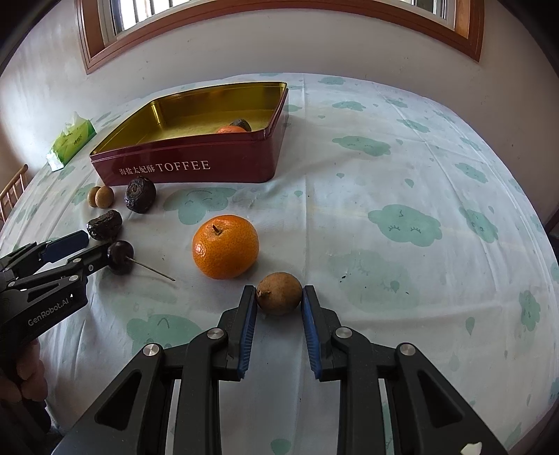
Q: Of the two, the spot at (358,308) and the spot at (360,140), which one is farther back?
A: the spot at (360,140)
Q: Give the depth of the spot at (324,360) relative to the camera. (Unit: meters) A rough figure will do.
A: 0.07 m
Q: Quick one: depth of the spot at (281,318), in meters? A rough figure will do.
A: 0.12 m
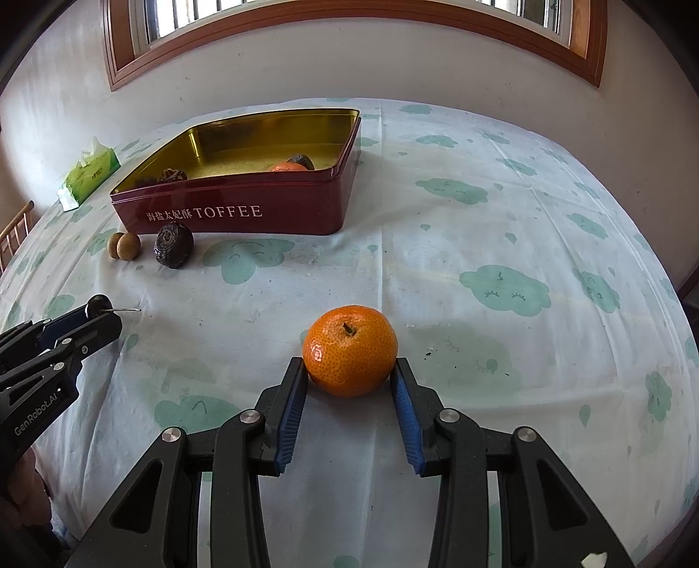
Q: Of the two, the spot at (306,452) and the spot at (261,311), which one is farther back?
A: the spot at (261,311)
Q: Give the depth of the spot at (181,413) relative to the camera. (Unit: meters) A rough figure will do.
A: 0.11 m
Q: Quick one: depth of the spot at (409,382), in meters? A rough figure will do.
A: 0.10 m
